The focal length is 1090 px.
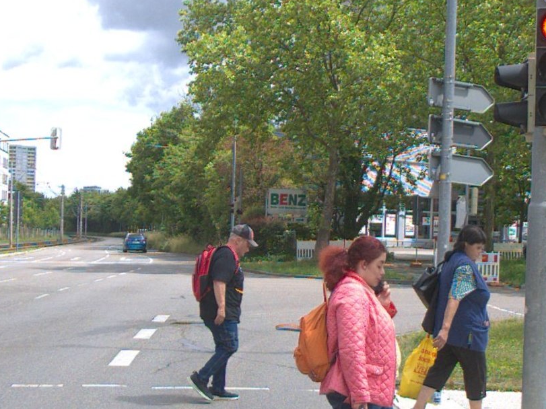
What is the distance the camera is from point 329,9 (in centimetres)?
4114

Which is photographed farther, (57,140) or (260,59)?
(57,140)

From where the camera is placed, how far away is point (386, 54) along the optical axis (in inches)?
1575

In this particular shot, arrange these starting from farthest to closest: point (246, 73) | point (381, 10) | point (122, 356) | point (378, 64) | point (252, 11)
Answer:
point (381, 10), point (252, 11), point (246, 73), point (378, 64), point (122, 356)

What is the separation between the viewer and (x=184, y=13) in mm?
44173

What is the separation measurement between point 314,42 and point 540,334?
28776mm

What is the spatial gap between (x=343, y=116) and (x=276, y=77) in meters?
3.77

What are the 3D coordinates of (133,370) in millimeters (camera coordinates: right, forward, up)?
(-1535, 11901, -1747)

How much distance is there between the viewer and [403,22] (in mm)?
44962

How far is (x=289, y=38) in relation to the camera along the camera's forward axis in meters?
41.9

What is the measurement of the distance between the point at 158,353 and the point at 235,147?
44.5m

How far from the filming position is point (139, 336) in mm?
15770

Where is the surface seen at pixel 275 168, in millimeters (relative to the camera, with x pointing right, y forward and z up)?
(153, 59529, 1873)

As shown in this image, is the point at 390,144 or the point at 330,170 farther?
the point at 330,170

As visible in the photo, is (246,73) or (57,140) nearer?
(246,73)

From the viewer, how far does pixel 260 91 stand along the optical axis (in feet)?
139

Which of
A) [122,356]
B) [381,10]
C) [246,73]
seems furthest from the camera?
[381,10]

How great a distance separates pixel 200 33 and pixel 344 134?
7.75 metres

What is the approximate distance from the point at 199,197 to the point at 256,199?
639cm

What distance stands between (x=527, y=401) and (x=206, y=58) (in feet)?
105

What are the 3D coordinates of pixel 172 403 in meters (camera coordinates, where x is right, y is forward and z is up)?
(-0.92, 9.88, -1.73)

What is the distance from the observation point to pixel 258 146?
5081 cm

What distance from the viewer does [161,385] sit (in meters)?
11.1
